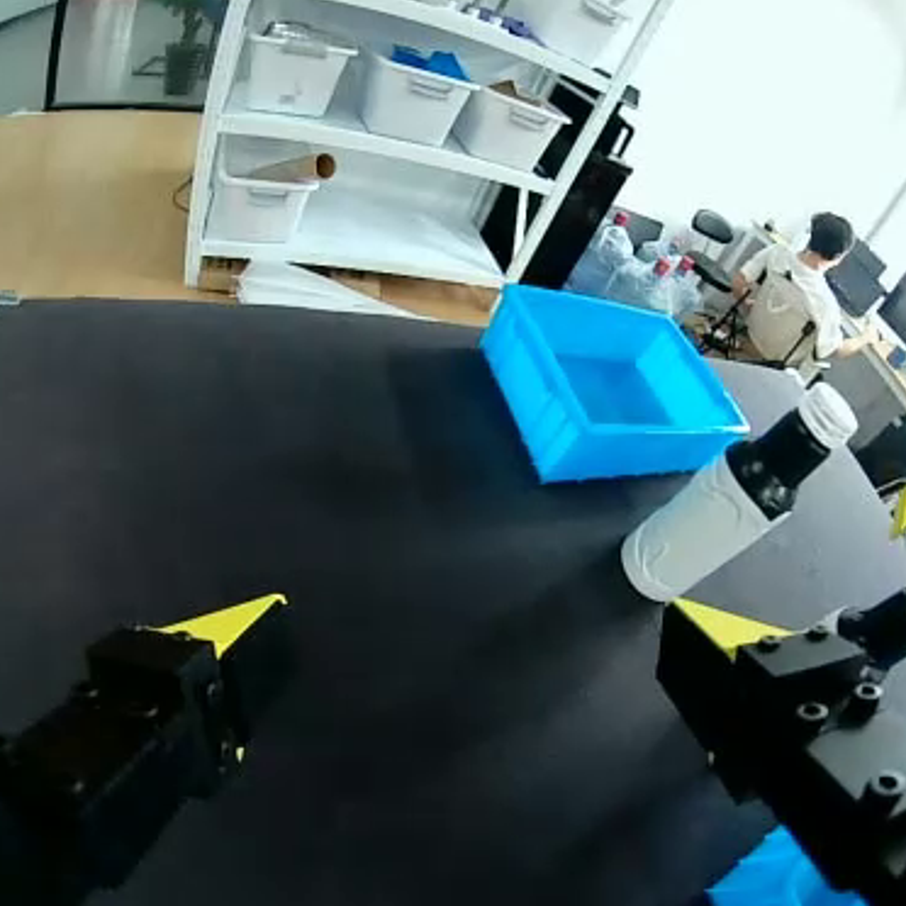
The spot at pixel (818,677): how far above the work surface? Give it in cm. 23.9
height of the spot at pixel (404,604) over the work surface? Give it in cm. 0.0
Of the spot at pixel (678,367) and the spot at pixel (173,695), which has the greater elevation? spot at pixel (173,695)
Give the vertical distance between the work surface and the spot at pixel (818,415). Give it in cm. 18.8
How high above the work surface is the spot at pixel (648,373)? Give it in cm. 1.6
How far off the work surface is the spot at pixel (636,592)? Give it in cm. 0.0
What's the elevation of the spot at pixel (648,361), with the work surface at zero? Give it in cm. 2.4
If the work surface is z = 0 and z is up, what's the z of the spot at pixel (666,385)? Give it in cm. 2.6
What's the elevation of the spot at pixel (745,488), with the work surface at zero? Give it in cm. 12.3
